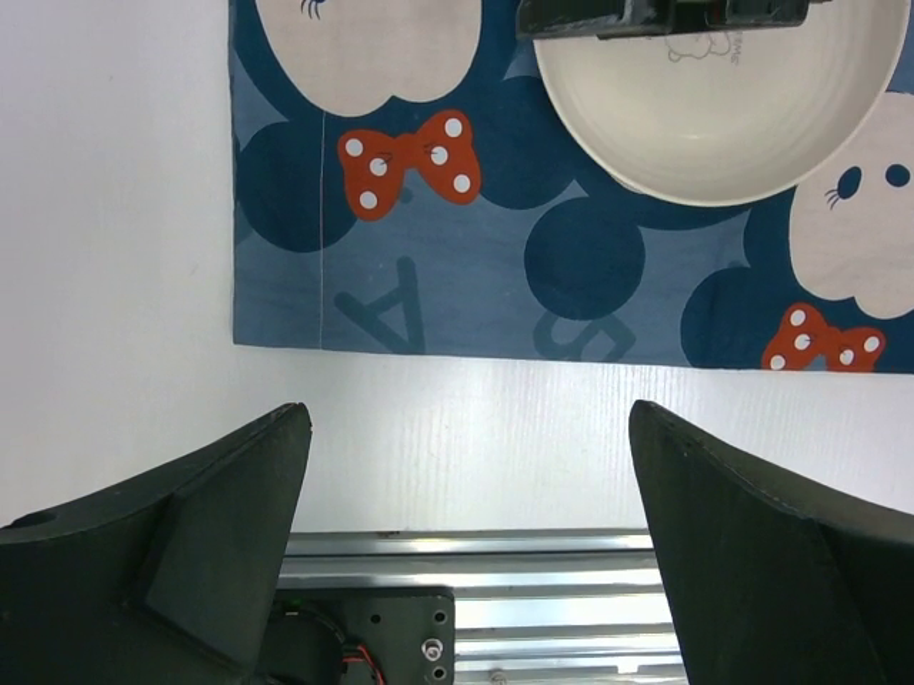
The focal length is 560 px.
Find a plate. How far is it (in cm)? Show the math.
Pixel: (706, 120)
Edges: (571, 131), (885, 88)
Apparent size = sqrt((885 - 571)**2 + (131 - 88)**2) = 317 px
Actual size ~ 17.4 cm
Distance from the camera = focal length * actual size / apparent size = 560 * 17.4 / 317 = 30.7 cm
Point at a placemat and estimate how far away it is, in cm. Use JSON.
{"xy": [423, 213], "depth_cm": 31.7}
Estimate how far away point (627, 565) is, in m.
0.37
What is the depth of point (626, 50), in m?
0.31
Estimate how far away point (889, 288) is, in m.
0.35
